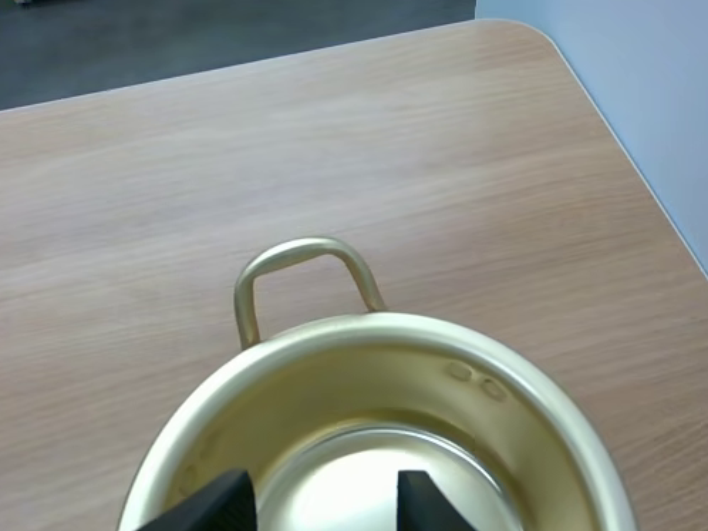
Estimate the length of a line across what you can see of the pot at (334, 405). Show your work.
Actual span: about 15.5 cm
Edge pixels: (139, 472), (583, 416)
Apparent span = sqrt((583 - 139)^2 + (472 - 416)^2) = 448 px
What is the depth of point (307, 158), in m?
0.349
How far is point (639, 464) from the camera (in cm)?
25.2
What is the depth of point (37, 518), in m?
0.247
